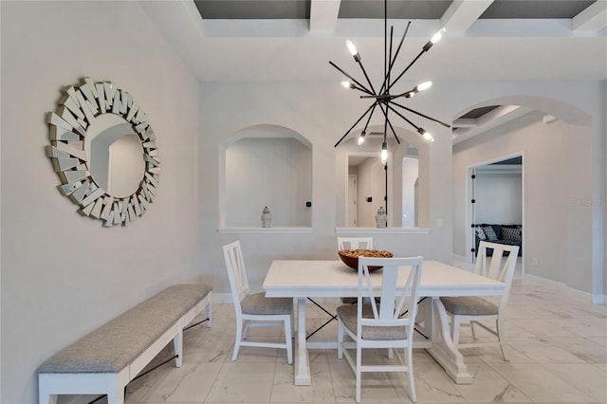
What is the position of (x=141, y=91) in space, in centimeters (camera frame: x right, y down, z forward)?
(-134, -91, 236)

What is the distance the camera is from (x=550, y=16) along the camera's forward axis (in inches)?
109

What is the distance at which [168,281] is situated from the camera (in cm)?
277

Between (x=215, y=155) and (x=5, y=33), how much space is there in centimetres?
246

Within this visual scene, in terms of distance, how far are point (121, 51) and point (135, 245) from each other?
1443 mm

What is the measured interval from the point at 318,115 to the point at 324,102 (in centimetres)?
18

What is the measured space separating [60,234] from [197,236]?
2.10 metres

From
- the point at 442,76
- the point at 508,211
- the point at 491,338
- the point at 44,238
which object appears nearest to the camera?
the point at 44,238

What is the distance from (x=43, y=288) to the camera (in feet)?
4.66

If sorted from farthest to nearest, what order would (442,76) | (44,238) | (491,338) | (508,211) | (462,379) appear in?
1. (508,211)
2. (442,76)
3. (491,338)
4. (462,379)
5. (44,238)

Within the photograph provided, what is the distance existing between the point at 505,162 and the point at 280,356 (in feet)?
24.7

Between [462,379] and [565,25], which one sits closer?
[462,379]

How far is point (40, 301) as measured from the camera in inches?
55.3

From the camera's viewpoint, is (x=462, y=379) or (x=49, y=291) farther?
(x=462, y=379)

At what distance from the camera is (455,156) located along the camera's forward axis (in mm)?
6895

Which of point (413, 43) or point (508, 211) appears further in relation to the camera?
point (508, 211)

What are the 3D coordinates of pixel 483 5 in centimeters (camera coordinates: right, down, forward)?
(151, -166, 240)

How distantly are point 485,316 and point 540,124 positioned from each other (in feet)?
13.1

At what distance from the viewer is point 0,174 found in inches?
48.3

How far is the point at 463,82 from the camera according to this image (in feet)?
12.1

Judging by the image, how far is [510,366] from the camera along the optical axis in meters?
2.21

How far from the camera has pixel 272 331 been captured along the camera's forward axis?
2.84 m

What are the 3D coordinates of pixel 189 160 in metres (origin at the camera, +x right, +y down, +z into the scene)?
(-1.35, -0.49, 3.36)
